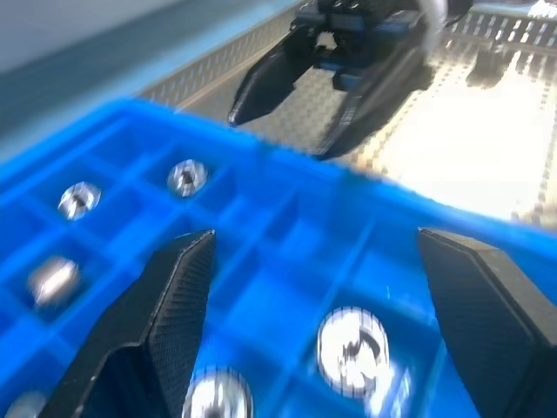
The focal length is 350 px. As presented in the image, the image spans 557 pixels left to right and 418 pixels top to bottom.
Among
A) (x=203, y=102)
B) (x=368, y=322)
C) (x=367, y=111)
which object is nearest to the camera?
(x=367, y=111)

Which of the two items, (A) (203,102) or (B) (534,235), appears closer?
(B) (534,235)

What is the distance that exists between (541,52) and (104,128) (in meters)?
0.536

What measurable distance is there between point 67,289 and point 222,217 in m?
0.109

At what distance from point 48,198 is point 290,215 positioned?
178 millimetres

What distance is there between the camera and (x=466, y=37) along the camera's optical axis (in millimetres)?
485

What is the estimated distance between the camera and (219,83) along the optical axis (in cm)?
44.4

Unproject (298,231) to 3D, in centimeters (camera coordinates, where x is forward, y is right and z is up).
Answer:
(23.8, 1.3, -1.3)

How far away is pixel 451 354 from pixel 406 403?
100 millimetres

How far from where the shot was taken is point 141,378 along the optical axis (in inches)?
2.42

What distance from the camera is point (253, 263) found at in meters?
0.208

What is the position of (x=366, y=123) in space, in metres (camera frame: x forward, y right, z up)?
(0.144, 0.037, 0.038)

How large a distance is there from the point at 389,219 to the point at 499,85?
1.053 ft

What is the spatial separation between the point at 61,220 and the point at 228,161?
12.0cm

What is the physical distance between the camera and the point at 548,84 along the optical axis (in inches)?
15.29

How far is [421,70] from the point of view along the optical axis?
16.2 centimetres

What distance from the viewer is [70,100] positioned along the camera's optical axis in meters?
0.423

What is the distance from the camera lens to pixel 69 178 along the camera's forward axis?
10.09 inches

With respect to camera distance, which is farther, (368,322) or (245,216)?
(245,216)

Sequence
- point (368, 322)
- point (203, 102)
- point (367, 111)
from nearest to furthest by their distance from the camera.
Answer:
point (367, 111) < point (368, 322) < point (203, 102)

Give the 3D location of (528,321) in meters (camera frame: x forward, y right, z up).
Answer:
(0.060, 0.045, -0.020)

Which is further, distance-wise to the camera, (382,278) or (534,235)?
(382,278)

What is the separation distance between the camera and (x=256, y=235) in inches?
8.10
